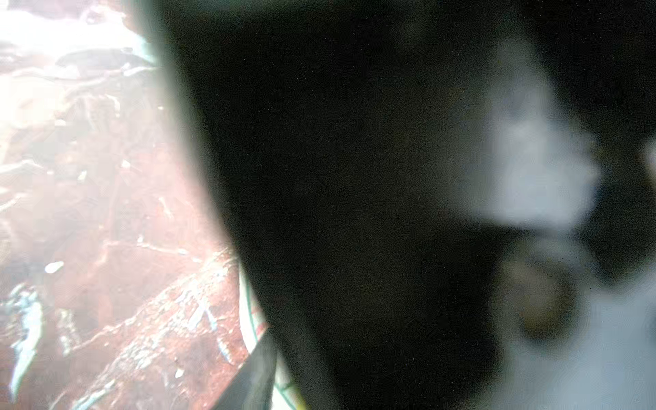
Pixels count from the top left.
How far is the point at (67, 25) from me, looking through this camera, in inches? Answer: It's 4.2in away.
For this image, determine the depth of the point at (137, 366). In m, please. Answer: Around 0.097m.
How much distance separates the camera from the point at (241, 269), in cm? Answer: That's 10.6cm.
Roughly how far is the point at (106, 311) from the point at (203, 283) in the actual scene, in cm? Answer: It's about 4.0cm.
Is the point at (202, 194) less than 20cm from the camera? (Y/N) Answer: Y
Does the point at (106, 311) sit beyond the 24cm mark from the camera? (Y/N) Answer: N
